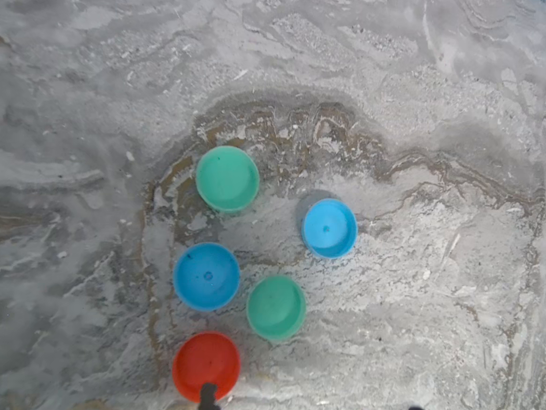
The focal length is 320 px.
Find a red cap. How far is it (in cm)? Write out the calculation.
Position in the image: (205, 365)
Endpoints: (171, 370), (240, 362)
Size in the image = sqrt((240 - 171)^2 + (370 - 362)^2) = 69 px
Physical size: about 2.7 cm
Distance = focal length * physical size / size in the image = 320 * 2.7 / 69 = 12.5 cm
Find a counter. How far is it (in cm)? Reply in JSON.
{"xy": [505, 372], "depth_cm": 17.8}
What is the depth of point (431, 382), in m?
0.165
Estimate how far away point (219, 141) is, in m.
0.143
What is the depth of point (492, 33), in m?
0.194
